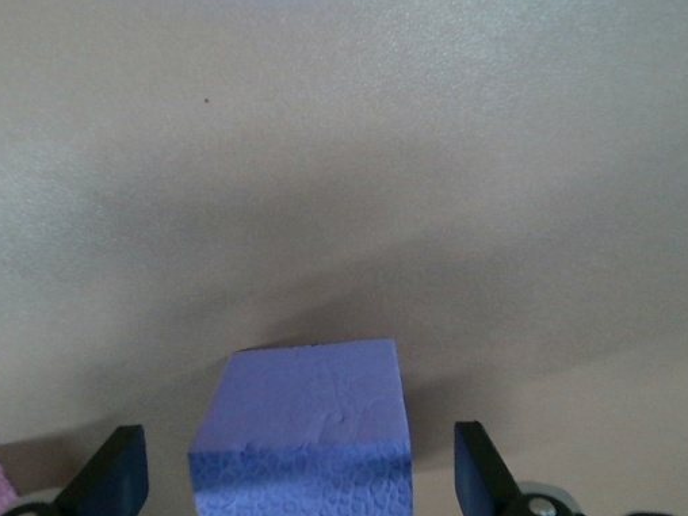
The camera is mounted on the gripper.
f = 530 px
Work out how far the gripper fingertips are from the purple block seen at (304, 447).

3.5 centimetres

